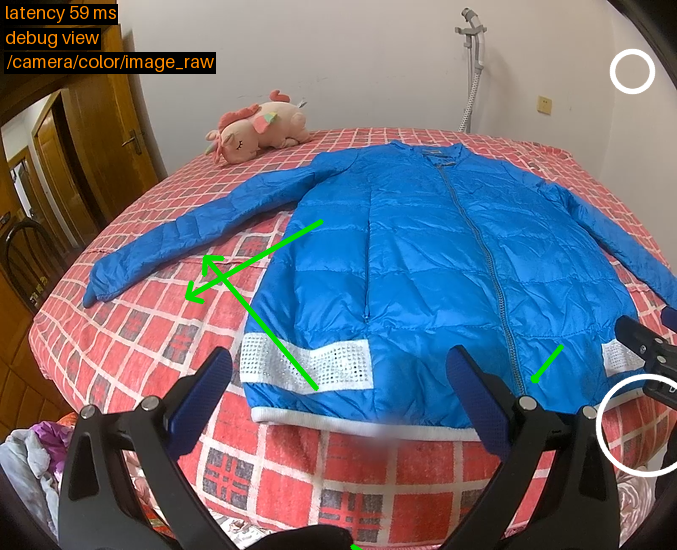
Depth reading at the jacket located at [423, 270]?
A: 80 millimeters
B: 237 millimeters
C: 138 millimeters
B: 237 millimeters
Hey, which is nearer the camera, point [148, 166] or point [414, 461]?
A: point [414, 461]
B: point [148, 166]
A: point [414, 461]
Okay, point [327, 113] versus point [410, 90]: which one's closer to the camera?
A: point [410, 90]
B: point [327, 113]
A: point [410, 90]
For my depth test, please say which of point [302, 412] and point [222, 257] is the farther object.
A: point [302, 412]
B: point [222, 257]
B: point [222, 257]
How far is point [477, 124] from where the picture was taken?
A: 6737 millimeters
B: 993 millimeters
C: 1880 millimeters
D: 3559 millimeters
B: 993 millimeters
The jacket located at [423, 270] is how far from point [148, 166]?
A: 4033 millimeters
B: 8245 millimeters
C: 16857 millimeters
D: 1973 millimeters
D: 1973 millimeters
